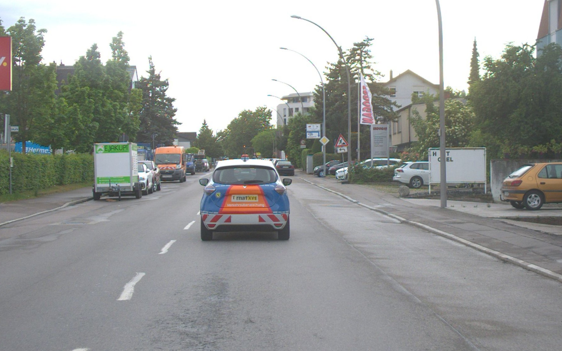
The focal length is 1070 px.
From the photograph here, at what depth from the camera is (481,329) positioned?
981 cm

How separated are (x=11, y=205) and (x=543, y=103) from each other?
22.4 metres

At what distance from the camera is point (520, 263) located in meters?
16.6

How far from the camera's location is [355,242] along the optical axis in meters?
20.0

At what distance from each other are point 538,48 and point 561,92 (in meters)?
3.56

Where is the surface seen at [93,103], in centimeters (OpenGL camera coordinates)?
(-1155, 444, -6593)

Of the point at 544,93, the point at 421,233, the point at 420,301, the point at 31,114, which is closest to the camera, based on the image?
the point at 420,301

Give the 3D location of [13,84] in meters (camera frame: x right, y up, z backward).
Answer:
(-9.98, 3.36, -39.99)

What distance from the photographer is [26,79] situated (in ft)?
149

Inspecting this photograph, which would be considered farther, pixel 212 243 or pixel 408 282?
pixel 212 243

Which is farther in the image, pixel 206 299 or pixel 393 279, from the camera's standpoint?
pixel 393 279

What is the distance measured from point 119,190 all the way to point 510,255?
90.4ft

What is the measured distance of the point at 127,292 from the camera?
41.8ft

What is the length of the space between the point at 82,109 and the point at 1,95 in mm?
8688

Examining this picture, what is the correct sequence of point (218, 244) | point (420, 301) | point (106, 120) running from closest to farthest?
1. point (420, 301)
2. point (218, 244)
3. point (106, 120)

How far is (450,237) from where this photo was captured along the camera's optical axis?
22.1m

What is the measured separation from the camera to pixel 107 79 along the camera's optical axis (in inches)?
2644

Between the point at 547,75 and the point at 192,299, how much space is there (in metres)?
35.2

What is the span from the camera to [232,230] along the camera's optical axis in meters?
19.5

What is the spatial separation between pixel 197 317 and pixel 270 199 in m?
9.27

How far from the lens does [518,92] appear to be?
44424 millimetres

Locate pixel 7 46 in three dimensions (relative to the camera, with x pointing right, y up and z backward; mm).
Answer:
(-10216, 4798, -39955)

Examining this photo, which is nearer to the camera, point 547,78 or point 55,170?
point 547,78
